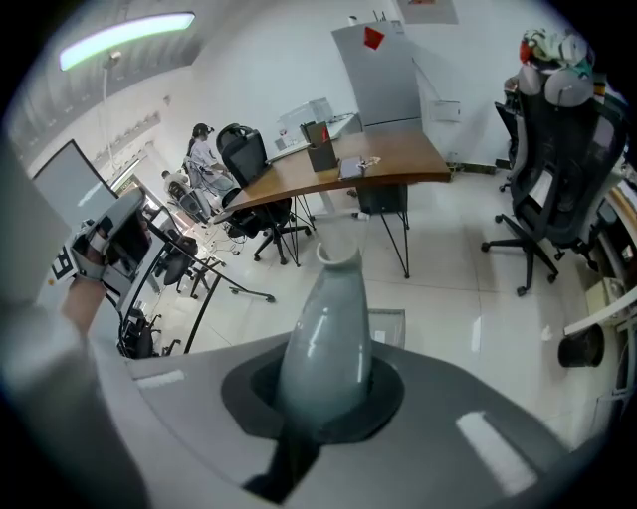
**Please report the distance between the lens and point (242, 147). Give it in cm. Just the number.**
76.7

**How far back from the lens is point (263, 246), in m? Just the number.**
1.474

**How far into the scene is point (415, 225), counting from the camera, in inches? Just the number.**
43.8

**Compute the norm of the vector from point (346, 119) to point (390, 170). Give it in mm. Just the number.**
1207

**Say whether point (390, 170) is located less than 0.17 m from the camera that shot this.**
no

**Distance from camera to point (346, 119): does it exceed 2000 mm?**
no

